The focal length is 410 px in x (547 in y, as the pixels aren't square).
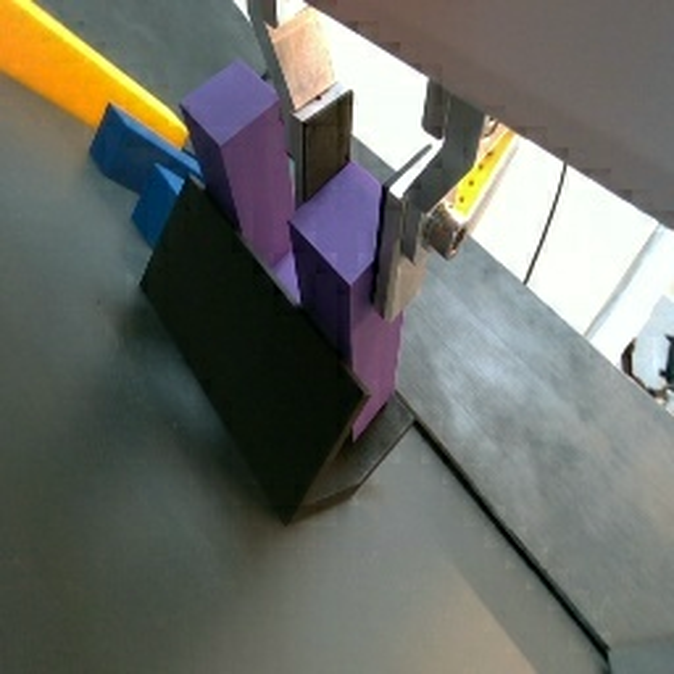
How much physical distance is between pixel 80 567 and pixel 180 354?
0.325 feet

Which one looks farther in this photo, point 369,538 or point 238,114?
point 369,538

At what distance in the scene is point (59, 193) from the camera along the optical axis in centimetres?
21.2

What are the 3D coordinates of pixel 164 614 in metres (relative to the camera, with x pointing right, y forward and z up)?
(-0.039, 0.098, -0.049)

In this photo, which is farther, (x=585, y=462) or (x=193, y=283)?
(x=585, y=462)

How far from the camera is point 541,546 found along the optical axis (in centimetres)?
31.9

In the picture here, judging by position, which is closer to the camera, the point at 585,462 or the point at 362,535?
the point at 362,535

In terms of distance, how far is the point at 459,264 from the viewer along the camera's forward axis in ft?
1.51

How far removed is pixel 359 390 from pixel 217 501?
0.06 m

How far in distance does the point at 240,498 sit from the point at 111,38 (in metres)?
0.42

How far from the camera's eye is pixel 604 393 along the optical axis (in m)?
0.39

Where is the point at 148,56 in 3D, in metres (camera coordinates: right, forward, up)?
(-0.199, 0.450, 0.234)

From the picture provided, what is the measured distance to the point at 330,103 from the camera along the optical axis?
128mm

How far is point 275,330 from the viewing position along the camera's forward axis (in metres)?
0.16

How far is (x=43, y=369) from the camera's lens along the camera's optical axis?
0.12m

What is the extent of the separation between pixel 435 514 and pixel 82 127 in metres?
0.33

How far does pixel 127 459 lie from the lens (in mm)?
123

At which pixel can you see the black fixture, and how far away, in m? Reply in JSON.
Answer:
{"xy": [251, 356], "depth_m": 0.166}
